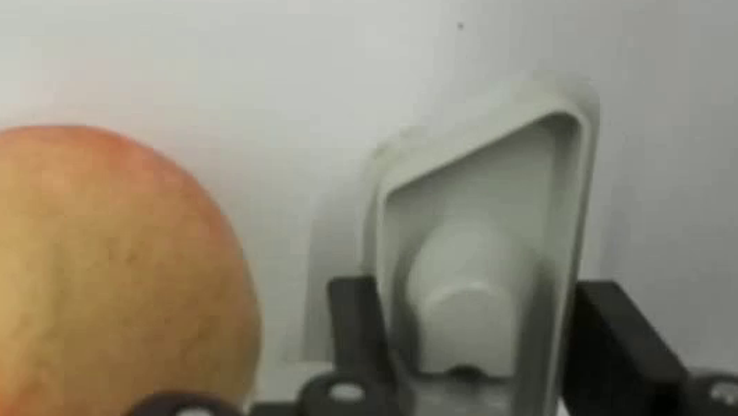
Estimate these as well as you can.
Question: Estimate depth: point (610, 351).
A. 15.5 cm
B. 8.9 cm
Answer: A. 15.5 cm

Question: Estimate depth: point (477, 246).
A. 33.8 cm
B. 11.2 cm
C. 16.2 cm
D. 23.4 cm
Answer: C. 16.2 cm

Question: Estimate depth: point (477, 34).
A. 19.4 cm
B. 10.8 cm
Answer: A. 19.4 cm

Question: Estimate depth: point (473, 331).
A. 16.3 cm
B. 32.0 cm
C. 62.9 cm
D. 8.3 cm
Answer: A. 16.3 cm

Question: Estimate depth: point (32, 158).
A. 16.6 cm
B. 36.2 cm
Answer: A. 16.6 cm

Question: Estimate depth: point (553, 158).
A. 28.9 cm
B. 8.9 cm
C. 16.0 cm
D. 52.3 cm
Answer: C. 16.0 cm

